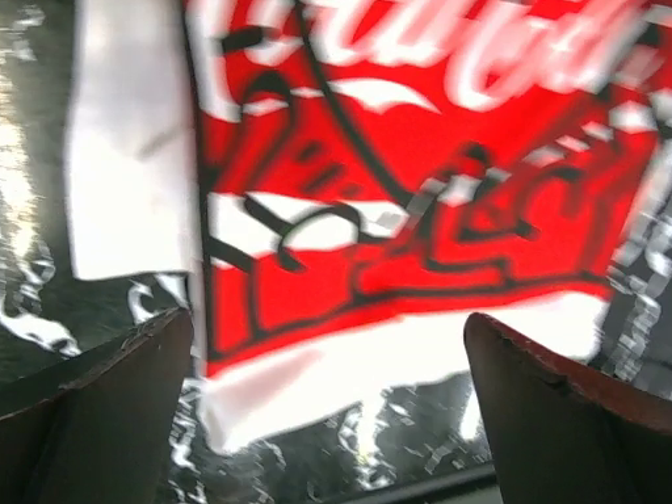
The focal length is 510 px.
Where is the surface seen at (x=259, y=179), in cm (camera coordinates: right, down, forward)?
(-3.0, -2.8, 20.0)

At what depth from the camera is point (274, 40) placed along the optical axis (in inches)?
6.89

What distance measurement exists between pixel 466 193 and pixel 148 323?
0.530 feet

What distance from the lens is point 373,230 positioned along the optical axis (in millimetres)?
234

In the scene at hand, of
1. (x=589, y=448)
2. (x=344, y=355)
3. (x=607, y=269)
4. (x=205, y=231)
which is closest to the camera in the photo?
(x=589, y=448)

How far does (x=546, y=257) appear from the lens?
0.272 m

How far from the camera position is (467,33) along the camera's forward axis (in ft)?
0.629

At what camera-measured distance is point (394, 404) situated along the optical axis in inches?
13.28

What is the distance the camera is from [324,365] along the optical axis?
260mm

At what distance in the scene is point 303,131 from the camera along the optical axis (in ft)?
0.637

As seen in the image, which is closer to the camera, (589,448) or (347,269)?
(589,448)

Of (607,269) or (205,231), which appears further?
(607,269)

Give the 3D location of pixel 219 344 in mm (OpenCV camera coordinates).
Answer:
(-52, 41, 227)

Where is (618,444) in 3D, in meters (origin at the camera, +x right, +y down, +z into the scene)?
(0.041, 0.028, 0.073)

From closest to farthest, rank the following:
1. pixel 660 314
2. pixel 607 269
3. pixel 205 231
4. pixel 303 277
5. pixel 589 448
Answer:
pixel 589 448
pixel 205 231
pixel 303 277
pixel 607 269
pixel 660 314

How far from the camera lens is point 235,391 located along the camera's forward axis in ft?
0.803

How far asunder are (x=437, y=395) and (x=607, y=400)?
0.903 feet

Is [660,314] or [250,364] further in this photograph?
[660,314]

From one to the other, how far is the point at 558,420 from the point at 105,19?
7.40 inches

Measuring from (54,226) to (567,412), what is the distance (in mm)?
200

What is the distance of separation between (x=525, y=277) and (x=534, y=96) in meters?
0.102

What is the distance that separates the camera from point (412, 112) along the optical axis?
0.203 metres
